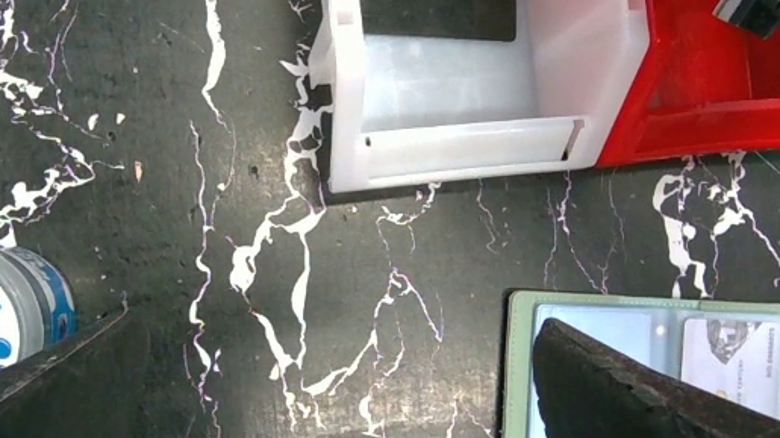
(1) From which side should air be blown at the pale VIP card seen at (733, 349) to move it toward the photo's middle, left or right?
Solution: right
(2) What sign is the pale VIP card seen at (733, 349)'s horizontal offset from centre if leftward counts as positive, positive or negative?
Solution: negative
